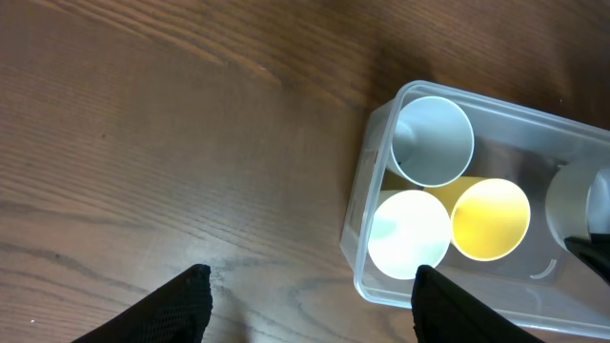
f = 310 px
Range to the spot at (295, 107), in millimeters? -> That's 332 mm.
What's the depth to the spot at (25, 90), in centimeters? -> 29.1 cm from the camera.
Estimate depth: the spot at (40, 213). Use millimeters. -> I'd say 300 mm.
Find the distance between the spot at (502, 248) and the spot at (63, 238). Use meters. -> roughly 0.420 m
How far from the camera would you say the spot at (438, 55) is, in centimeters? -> The depth is 35.2 cm.
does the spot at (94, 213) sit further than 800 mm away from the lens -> no
